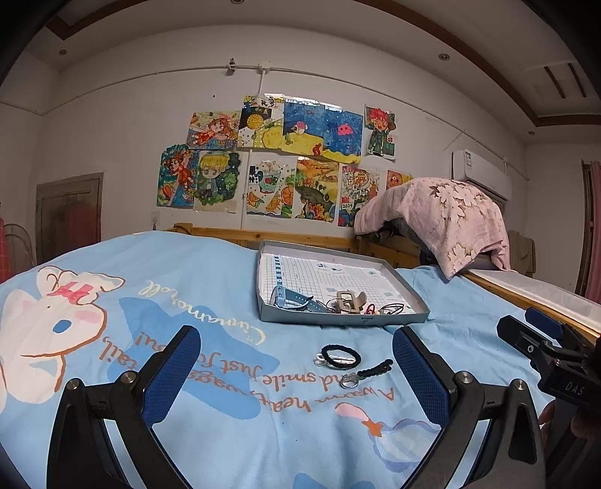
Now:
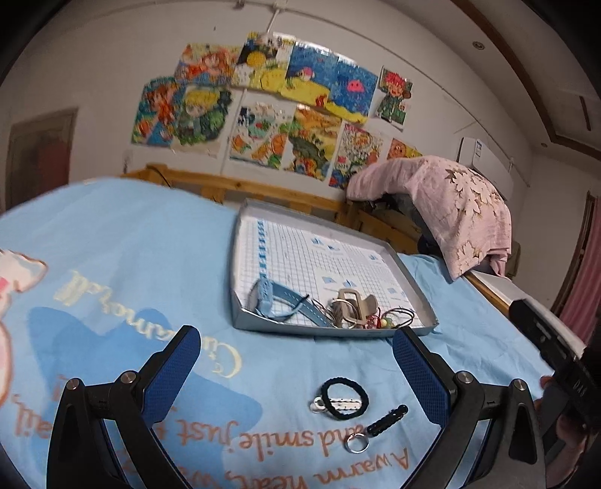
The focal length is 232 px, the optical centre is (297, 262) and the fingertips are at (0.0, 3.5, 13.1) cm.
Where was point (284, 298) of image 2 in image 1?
[295, 299]
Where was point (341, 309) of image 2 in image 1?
[338, 303]
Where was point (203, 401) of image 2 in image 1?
[239, 353]
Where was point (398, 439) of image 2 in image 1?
[385, 382]
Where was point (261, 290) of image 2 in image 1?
[277, 292]
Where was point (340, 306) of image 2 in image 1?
[337, 301]
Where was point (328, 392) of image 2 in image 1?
[328, 353]
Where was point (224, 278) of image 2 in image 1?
[252, 292]
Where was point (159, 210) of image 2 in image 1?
[198, 249]
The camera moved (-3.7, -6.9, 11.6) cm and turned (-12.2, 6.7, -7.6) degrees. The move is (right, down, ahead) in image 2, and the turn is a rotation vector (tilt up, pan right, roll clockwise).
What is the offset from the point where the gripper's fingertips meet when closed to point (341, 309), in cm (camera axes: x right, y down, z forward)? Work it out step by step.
In image 1: (338, 303)
Lens distortion: small
With the camera's turn undone = (338, 303) rotated by (12.2, -6.7, 7.6) degrees = (308, 256)
Parallax in y = 256 - 309 = -53 px
Pixels from centre = 256 - 262 = -6 px
Depth = (focal length * move down - pixels from centre * move ahead) / parallax = (232 * (-6.9) - (-6) * 11.6) / (-53) = (-1600.8 - (-69.6)) / (-53) = -1531.2 / (-53) = 28.9 cm
Right of the camera: about 5.7 cm
Down from the camera: about 6.0 cm
Offset = (right, down, depth) - fingertips = (5.7, 6.0, 28.9) - (0.0, 3.5, 13.1) = (5.7, 2.5, 15.8) cm
Between the fingers? no
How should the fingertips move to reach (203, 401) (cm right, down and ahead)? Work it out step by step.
In image 1: (239, 353)
Lens distortion: too large to triangulate
Estimated depth: about 15.1 cm
Right of the camera: about -7.5 cm
Down from the camera: about 11.1 cm
Offset = (right, down, depth) - fingertips = (-7.5, 11.1, 15.1) - (0.0, 3.5, 13.1) = (-7.5, 7.6, 2.0) cm
Between the fingers? no
